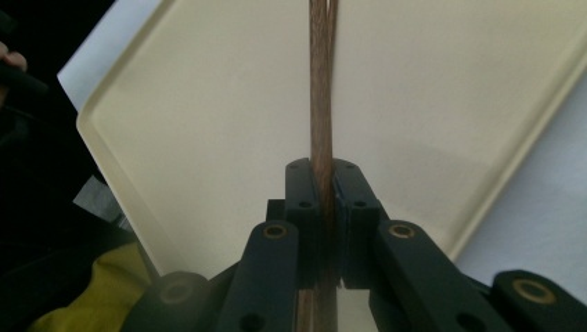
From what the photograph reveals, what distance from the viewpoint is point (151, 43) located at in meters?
0.339

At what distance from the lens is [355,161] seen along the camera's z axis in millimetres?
157

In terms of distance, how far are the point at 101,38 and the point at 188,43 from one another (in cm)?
24.1

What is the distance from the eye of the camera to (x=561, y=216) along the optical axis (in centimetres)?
10.9

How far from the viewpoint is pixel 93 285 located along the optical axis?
1.020 ft

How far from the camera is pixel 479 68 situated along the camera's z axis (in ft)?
0.465

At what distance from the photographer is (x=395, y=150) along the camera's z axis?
148mm

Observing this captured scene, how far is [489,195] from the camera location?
0.383ft

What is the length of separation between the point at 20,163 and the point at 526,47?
489 mm

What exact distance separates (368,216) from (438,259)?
19mm

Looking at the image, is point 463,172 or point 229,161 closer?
point 463,172

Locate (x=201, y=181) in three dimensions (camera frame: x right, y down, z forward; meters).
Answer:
(-0.064, 0.011, 0.211)

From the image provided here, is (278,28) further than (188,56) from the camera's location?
No

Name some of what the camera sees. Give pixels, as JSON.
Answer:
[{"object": "held stick", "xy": [321, 104]}]

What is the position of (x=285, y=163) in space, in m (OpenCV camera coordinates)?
(-0.004, -0.002, 0.179)

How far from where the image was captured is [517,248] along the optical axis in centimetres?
11.2

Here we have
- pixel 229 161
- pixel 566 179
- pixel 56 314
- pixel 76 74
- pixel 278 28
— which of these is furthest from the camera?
pixel 76 74

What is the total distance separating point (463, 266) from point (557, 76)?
0.285ft
